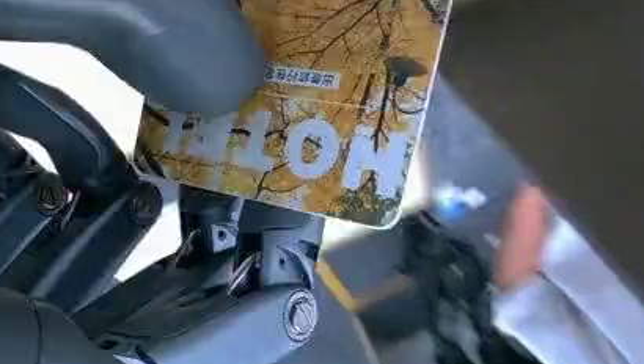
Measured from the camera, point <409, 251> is 2312 mm away.
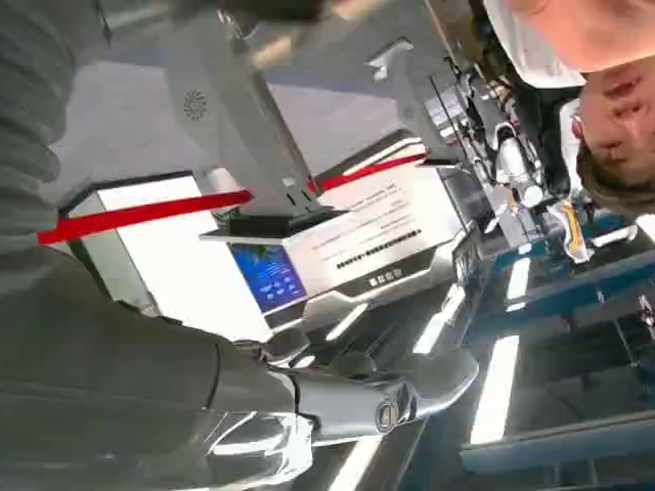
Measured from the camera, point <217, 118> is 1418 mm away.
